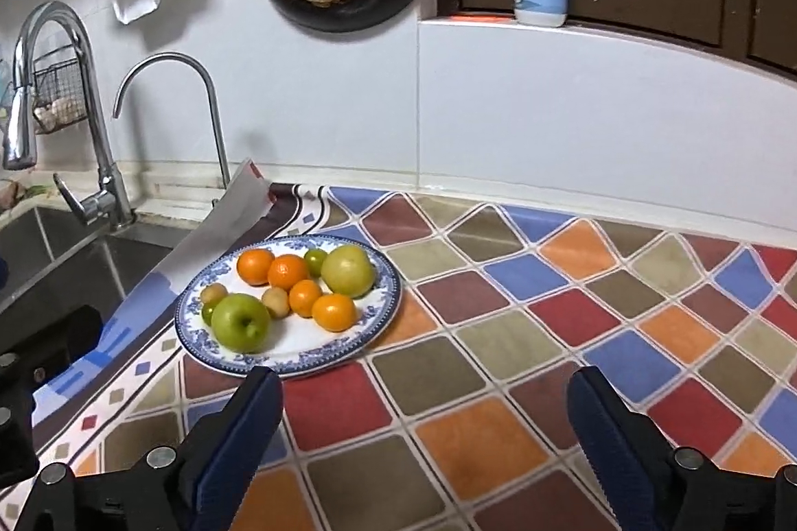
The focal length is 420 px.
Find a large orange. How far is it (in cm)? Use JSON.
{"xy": [287, 270], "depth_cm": 38.0}
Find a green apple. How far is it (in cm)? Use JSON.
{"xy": [241, 320], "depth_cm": 31.2}
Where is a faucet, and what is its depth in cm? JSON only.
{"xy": [111, 184], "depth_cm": 54.2}
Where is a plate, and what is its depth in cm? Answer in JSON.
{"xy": [298, 348], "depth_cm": 33.4}
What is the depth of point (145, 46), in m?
0.512
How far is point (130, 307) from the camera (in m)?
0.382
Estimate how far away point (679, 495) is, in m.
0.061
